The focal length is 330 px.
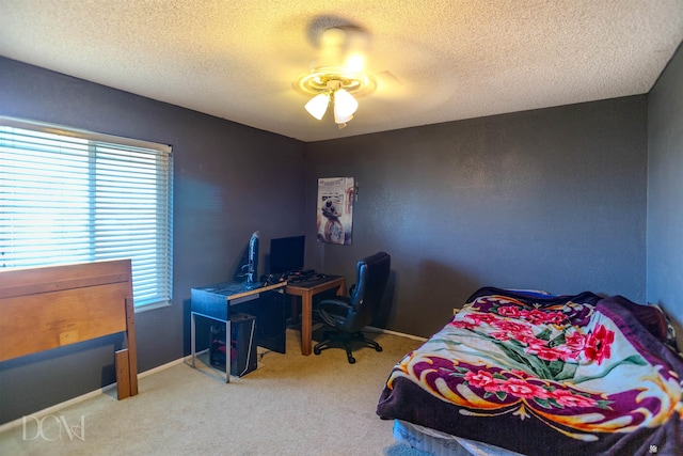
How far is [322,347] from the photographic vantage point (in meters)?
3.37

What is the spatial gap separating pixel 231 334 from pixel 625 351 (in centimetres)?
268

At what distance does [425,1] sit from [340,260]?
316cm

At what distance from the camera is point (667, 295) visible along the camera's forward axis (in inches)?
82.6

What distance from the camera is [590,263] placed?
9.32 feet

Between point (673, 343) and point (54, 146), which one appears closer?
point (673, 343)

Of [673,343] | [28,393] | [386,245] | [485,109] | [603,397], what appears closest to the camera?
[603,397]

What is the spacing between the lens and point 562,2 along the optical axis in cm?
150

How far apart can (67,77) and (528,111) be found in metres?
3.73

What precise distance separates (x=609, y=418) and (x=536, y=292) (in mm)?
1798

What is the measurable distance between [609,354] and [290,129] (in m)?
3.43

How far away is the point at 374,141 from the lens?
13.0 feet

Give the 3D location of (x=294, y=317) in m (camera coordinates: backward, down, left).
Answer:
(-4.21, 1.13, 0.60)

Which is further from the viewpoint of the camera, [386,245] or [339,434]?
[386,245]

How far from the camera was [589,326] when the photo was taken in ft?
7.39

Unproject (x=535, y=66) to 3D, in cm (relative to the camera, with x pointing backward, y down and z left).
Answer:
(-214, -103, -124)

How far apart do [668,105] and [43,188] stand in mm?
4121

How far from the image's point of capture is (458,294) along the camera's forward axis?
11.4 feet

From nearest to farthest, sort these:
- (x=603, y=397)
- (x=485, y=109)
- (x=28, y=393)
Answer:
(x=603, y=397), (x=28, y=393), (x=485, y=109)

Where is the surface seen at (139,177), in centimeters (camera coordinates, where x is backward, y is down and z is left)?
(-278, -42, 168)

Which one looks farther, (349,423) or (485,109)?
(485,109)

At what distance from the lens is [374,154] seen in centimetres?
397

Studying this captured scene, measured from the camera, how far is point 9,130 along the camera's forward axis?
6.97ft
